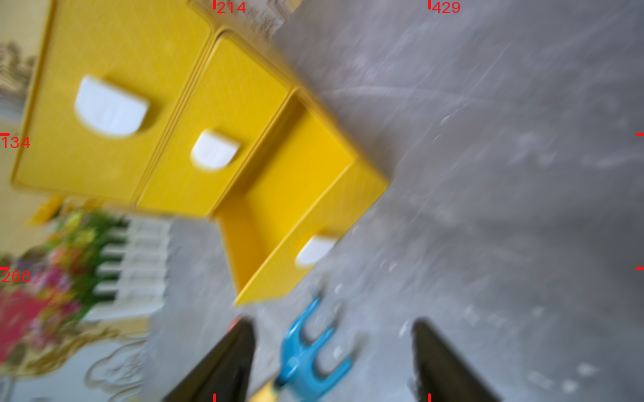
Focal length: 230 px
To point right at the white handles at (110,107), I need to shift 16 cm to the left and 7 cm up.
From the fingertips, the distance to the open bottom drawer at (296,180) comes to 23 cm.
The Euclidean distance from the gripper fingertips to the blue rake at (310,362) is 17 cm.
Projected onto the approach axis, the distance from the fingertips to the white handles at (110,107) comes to 11 cm.
